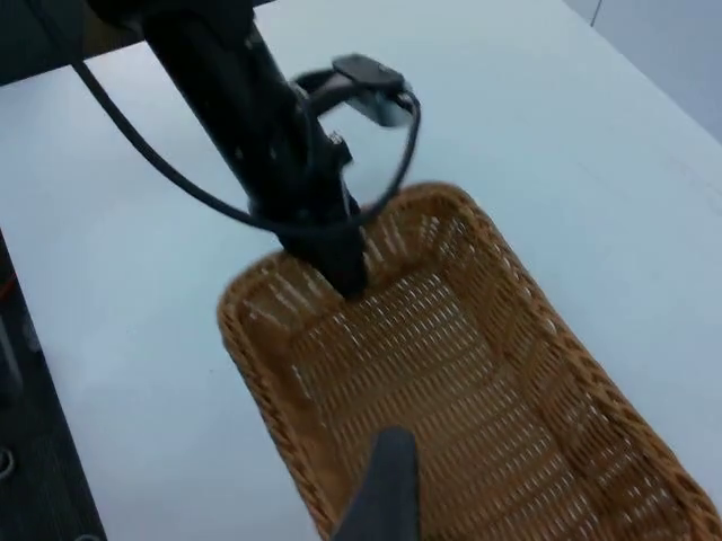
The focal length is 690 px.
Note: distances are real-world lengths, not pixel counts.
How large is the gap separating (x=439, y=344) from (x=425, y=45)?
1.315 feet

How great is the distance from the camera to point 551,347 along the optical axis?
1.629 ft

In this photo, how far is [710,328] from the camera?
61.6cm

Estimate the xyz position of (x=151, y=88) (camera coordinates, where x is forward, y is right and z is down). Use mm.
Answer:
(744, -223, -217)

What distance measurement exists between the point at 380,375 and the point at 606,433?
0.179 m

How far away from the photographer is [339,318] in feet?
1.941

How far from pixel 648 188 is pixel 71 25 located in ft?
2.266

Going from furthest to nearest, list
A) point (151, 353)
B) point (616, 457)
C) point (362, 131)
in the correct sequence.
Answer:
point (362, 131)
point (151, 353)
point (616, 457)

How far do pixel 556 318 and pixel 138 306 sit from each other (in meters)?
0.348

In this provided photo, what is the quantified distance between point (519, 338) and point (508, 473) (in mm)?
103

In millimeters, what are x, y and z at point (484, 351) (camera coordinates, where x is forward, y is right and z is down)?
(579, 105, 52)

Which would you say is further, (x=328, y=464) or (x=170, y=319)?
(x=170, y=319)

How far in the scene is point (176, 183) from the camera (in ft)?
1.361

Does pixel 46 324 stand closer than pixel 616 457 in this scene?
No

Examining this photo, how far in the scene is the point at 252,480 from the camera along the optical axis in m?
0.520

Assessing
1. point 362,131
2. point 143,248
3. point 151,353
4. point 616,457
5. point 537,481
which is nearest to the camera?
point 616,457

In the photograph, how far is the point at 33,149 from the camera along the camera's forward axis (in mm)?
688

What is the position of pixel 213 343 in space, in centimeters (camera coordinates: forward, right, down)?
(58.1, -12.3, 4.5)

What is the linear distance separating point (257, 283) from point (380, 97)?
165 mm

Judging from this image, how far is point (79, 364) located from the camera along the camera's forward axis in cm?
56.5

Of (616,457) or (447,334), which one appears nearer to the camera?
(616,457)

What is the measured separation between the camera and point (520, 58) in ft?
2.634

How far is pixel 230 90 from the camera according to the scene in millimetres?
366
